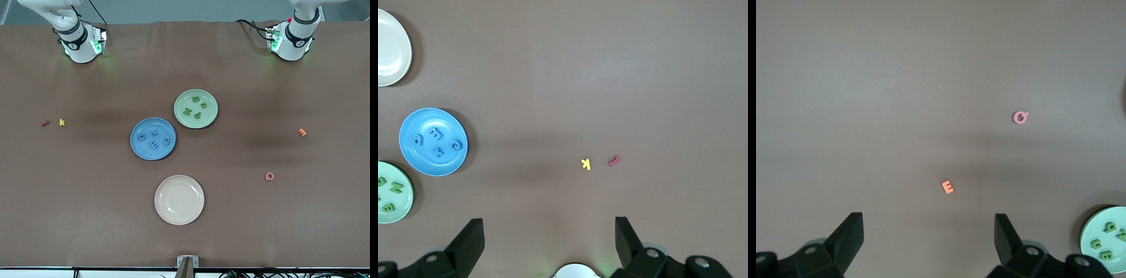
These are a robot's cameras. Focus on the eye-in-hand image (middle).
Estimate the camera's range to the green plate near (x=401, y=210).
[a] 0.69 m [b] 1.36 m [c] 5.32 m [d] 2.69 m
[a] 0.69 m
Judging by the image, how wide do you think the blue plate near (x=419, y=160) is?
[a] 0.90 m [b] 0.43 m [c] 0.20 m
[c] 0.20 m
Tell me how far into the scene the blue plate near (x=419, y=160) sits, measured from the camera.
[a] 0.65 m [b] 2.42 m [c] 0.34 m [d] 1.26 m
[a] 0.65 m
